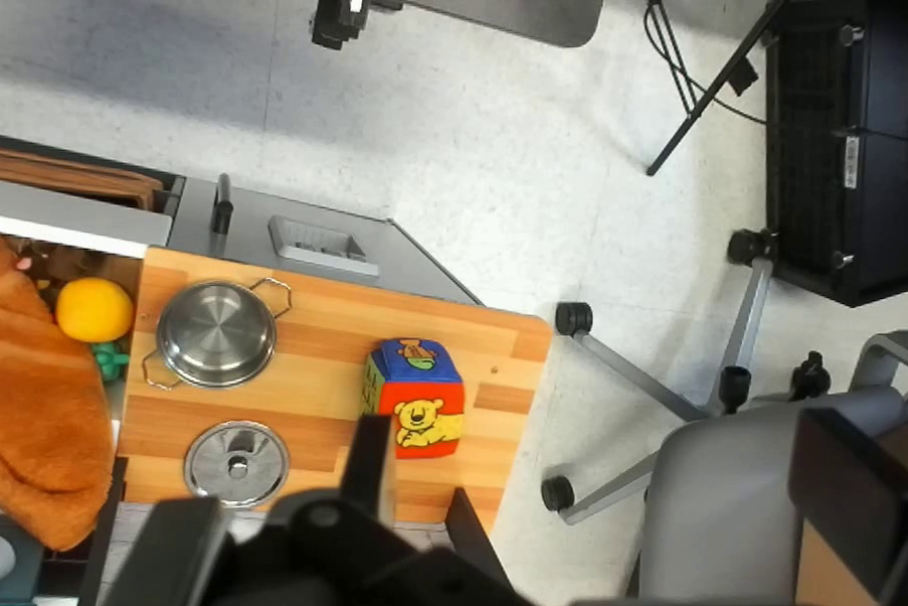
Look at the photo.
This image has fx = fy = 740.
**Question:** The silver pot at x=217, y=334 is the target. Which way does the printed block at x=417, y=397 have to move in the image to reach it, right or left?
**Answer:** left

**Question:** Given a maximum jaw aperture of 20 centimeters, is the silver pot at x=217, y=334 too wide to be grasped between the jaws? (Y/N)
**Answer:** N

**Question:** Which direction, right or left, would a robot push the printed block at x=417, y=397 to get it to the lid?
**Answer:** left

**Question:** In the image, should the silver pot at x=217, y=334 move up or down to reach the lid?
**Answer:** down

